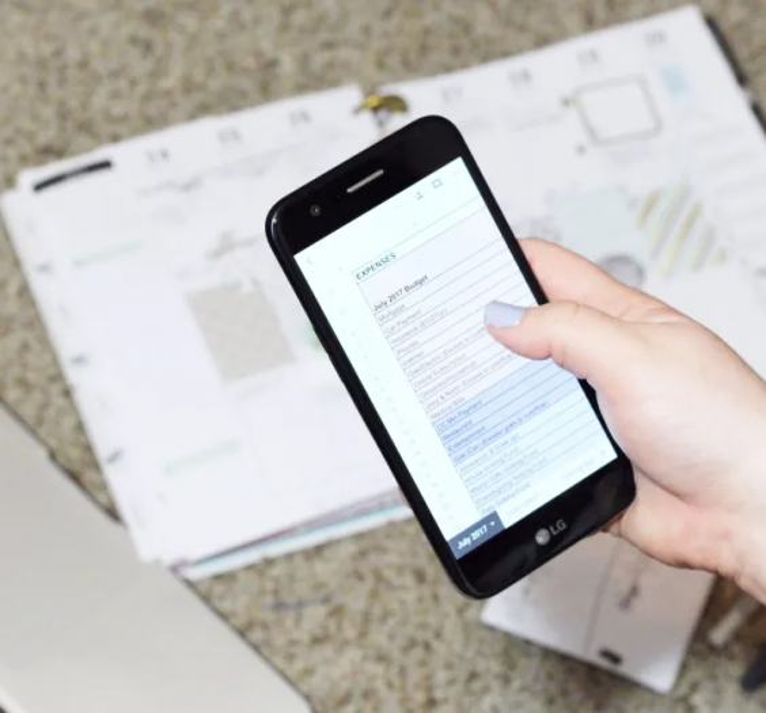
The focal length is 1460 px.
The physical length of the black smartphone comes to roughly 6.1 in.
